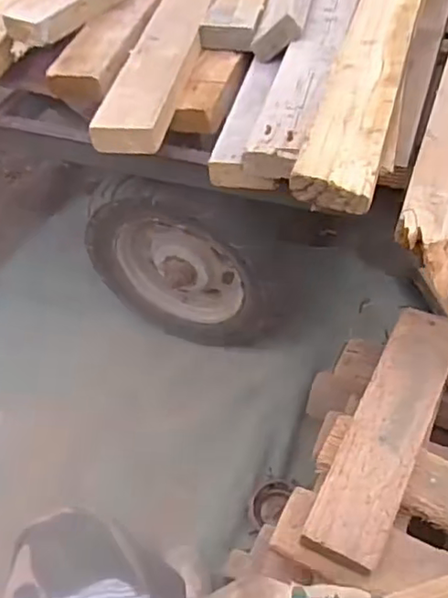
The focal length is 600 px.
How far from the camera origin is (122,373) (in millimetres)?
1246

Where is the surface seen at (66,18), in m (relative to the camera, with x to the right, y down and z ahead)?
(-0.245, -0.437, 0.994)

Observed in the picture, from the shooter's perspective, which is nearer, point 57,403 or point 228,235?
point 228,235

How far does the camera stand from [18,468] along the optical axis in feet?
3.80

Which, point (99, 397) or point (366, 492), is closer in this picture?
point (366, 492)

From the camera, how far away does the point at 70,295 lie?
133.3cm

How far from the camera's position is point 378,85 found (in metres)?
0.75

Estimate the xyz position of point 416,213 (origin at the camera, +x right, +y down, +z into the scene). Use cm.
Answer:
(21.1, -9.3, 65.1)

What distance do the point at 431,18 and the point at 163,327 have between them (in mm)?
755

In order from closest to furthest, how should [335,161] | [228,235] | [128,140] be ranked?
[335,161] < [128,140] < [228,235]

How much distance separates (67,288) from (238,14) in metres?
0.67

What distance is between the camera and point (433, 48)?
3.192 ft

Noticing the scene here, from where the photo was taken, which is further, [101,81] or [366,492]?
[101,81]

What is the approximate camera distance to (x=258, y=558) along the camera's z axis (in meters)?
0.74

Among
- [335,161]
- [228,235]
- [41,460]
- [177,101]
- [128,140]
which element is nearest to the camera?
[335,161]

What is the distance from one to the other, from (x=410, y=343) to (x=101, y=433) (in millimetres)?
680

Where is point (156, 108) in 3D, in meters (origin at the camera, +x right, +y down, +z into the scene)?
(-0.087, -0.249, 0.817)

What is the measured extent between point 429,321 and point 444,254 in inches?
7.36

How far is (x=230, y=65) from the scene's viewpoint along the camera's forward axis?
0.97m

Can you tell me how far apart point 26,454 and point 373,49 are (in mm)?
931

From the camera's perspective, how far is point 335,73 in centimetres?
76.5

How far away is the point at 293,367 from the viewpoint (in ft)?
3.84

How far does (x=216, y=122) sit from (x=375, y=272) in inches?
23.29
